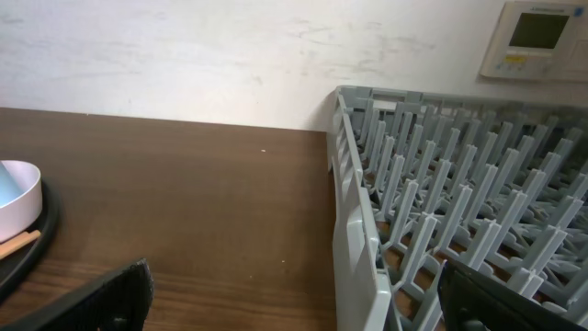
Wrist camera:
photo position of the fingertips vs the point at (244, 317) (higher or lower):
higher
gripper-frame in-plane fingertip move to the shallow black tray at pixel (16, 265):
left by 260 millimeters; down by 131 millimeters
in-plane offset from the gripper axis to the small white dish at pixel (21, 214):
left by 277 millimeters; down by 101 millimeters
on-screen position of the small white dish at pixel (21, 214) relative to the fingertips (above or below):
above
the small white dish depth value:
302 millimeters
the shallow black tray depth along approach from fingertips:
141 millimeters
